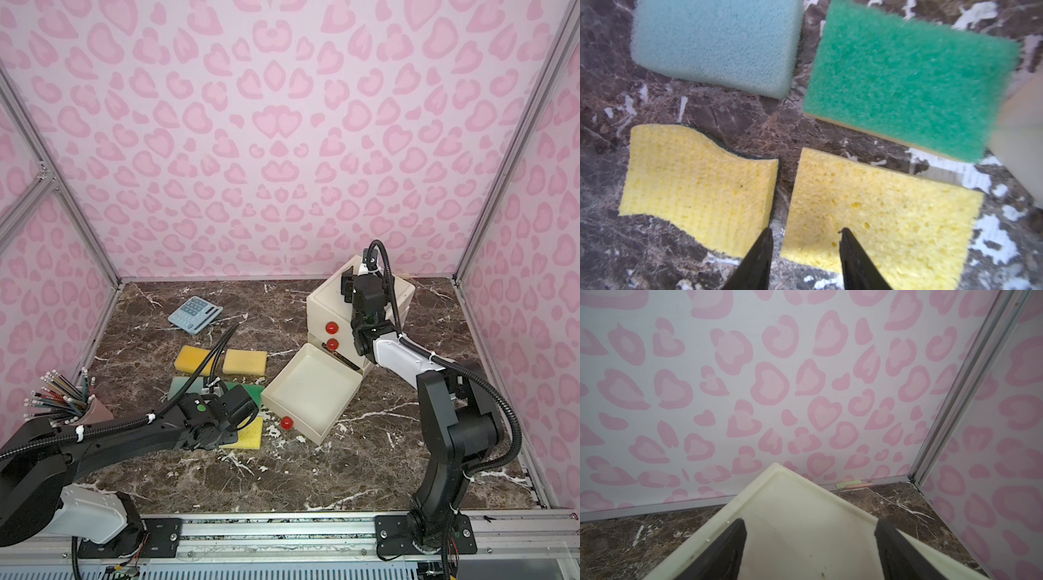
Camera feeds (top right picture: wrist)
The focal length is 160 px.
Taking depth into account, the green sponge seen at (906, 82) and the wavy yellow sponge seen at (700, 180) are 0.15 m apart.
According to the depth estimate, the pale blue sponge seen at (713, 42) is 0.11 m from the camera.
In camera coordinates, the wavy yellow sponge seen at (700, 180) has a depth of 0.12 m.
